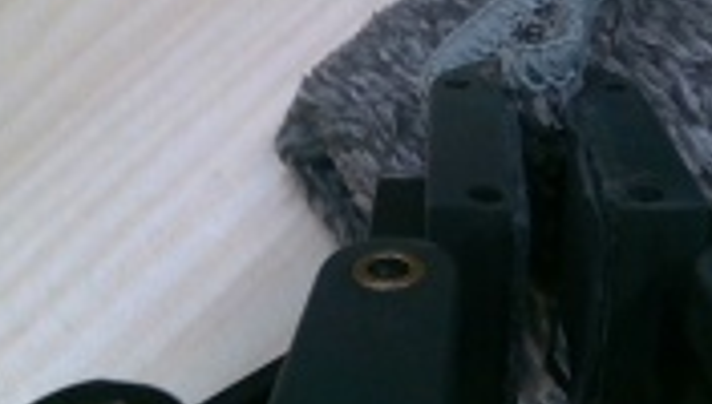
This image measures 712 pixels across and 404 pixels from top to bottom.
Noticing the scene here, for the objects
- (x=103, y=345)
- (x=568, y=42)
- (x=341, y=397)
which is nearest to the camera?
(x=341, y=397)

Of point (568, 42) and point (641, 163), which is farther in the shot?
point (568, 42)

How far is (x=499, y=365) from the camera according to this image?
0.271 ft

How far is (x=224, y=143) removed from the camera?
0.637ft

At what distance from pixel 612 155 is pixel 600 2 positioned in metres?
0.039

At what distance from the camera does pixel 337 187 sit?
0.182 meters

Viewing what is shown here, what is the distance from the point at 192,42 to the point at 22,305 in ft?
0.221

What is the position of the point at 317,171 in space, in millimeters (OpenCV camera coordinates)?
(-8, -7, 185)

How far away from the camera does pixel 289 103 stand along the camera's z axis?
198 mm

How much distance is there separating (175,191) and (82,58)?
4.2 cm

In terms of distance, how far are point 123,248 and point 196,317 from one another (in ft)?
0.071

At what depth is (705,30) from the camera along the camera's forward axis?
11.3 centimetres

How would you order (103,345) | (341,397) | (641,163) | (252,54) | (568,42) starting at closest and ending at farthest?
(341,397) < (641,163) < (568,42) < (103,345) < (252,54)

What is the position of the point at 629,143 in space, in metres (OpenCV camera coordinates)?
(0.027, -0.006, 0.086)

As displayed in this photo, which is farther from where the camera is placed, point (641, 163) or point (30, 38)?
point (30, 38)

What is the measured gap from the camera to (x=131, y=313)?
179 millimetres

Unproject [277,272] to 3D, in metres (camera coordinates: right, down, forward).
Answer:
(-0.015, 0.014, 0.181)

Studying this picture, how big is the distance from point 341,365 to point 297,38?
0.150m

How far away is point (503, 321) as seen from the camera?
3.20 inches

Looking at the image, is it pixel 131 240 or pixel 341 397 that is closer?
pixel 341 397

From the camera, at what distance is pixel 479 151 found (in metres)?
0.089

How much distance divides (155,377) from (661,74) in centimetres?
11.0

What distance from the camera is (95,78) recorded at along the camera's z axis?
0.666 feet
